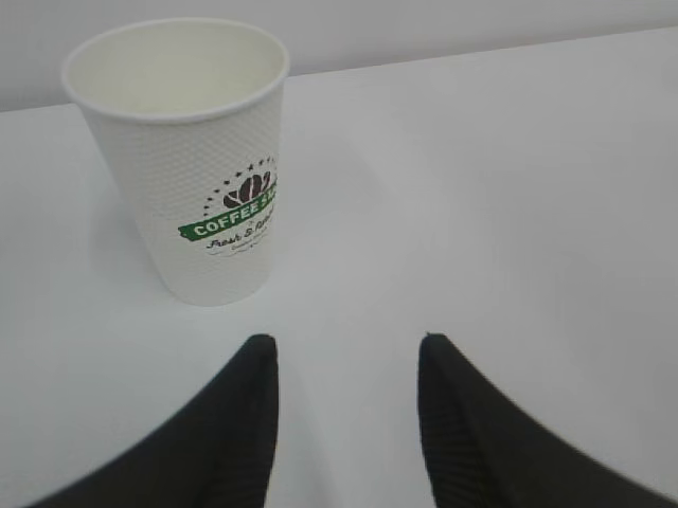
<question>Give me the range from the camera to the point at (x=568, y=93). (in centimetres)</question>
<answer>Roughly 43.6 cm</answer>
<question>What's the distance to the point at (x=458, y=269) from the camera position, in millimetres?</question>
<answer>Roughly 287 mm</answer>
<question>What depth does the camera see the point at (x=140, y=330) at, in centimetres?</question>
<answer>Roughly 25.6 cm</answer>
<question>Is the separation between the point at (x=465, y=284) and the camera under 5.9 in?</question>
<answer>No</answer>
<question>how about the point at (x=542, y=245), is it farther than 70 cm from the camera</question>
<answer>No</answer>
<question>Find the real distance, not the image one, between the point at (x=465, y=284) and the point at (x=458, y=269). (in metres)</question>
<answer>Roughly 0.011 m</answer>
